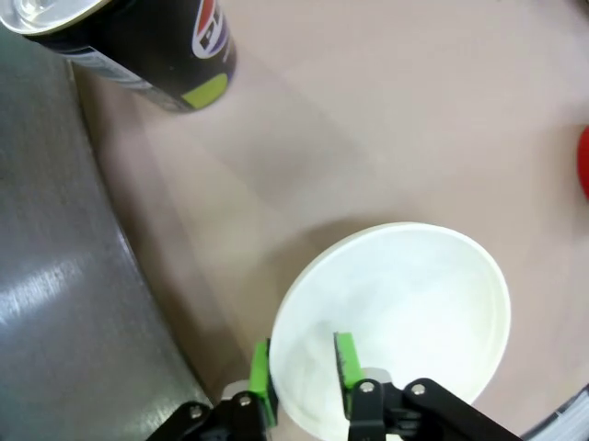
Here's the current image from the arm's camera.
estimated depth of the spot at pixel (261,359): 13.4 centimeters.
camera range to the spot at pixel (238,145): 15.8 centimeters.
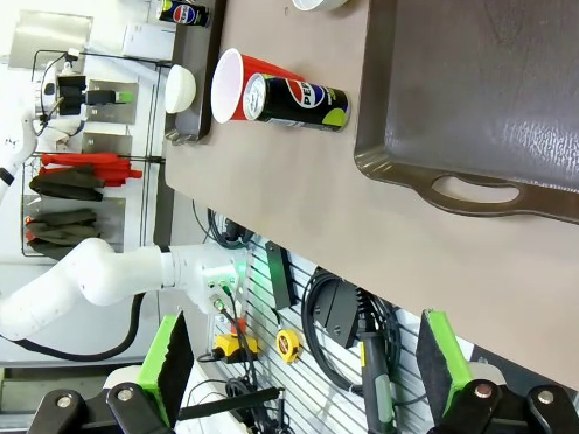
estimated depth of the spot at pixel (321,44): 53.0 centimeters.
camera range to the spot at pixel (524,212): 27.4 centimeters.
